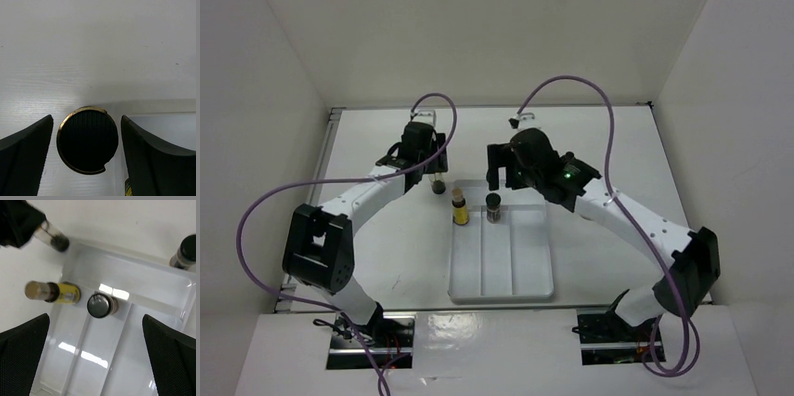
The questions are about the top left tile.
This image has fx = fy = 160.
The picture puts the black-capped bottle located at <88, 141> at a depth of 0.100 m.
The z-distance from the camera to the point at <115, 149> is 0.102 m.
The scene depth at the point at <10, 24> is 0.265 m.
Of the point at <176, 20> and the point at <42, 162>, the more remote from the camera is the point at <176, 20>.
